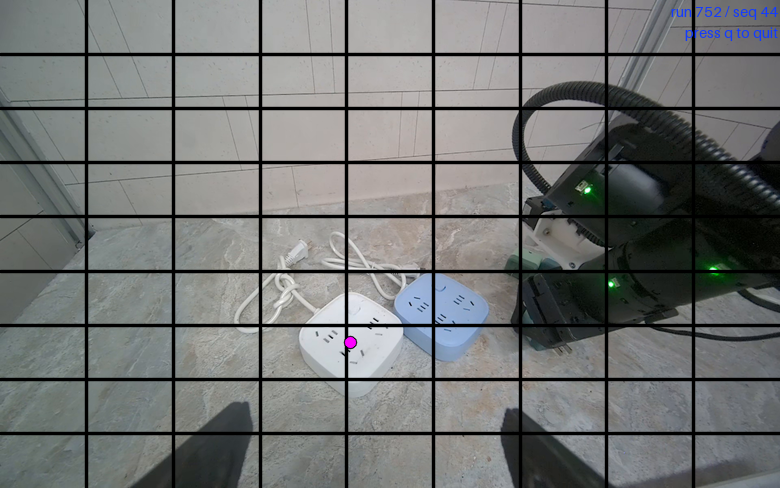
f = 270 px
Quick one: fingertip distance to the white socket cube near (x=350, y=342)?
~20.2 cm

